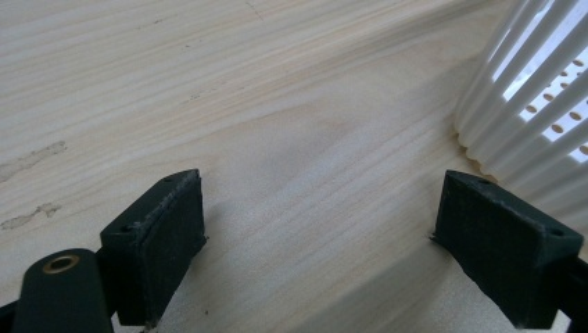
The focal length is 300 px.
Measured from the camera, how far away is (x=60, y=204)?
117 mm

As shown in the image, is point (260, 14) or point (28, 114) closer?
point (28, 114)

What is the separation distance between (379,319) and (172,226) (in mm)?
73

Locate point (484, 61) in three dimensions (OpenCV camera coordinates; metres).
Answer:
(0.067, -0.037, 0.105)

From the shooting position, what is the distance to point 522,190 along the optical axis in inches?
4.27

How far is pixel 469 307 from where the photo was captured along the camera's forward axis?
101mm

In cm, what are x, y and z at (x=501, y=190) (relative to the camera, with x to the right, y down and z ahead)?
(5.5, 0.6, 8.0)

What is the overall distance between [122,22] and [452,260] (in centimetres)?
19.5

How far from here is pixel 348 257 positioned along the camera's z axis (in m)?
0.11

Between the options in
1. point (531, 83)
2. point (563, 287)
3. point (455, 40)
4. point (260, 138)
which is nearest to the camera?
point (563, 287)

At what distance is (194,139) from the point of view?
0.13m

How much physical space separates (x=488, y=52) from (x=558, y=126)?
3.3 cm

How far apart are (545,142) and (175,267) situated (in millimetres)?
113

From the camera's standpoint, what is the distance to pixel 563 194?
9.5 cm

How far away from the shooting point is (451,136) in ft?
0.43

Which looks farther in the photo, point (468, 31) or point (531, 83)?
point (468, 31)

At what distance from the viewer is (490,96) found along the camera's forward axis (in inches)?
4.09

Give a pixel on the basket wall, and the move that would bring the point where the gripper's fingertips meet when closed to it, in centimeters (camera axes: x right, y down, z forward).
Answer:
[527, 89], offset (6.1, -3.1, -2.3)
